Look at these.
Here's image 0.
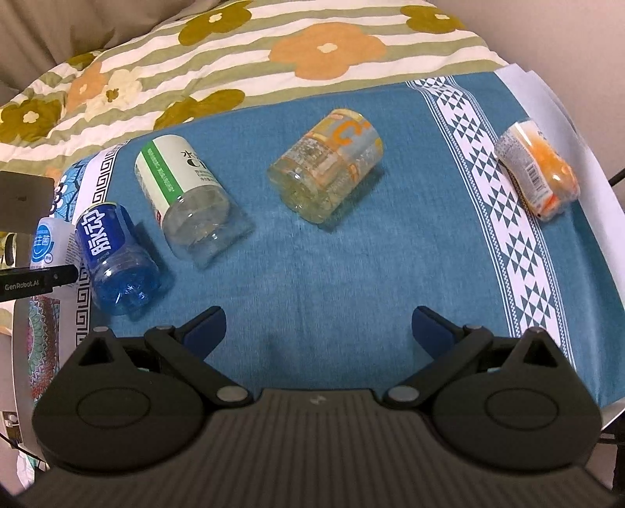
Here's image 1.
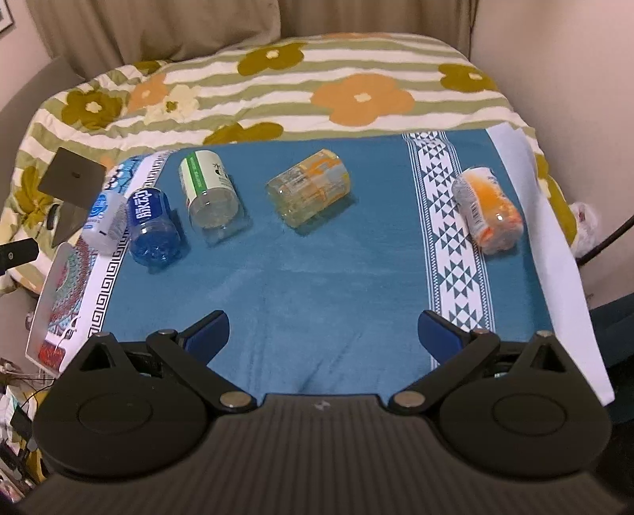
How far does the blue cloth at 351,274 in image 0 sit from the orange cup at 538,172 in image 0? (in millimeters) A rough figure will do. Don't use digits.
one hundred eighty-eight millimetres
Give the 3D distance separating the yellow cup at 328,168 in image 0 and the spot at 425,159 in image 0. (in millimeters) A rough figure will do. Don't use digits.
one hundred seventeen millimetres
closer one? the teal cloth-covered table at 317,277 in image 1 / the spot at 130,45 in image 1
the teal cloth-covered table at 317,277 in image 1
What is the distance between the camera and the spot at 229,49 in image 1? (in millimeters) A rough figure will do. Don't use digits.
one thousand one hundred four millimetres
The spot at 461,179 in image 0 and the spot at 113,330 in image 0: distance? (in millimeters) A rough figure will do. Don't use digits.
three hundred sixty-two millimetres
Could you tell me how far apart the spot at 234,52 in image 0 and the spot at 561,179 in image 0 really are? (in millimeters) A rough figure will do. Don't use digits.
seven hundred eighty-nine millimetres
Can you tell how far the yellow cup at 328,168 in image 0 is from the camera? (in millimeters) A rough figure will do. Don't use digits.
one hundred ninety-nine millimetres
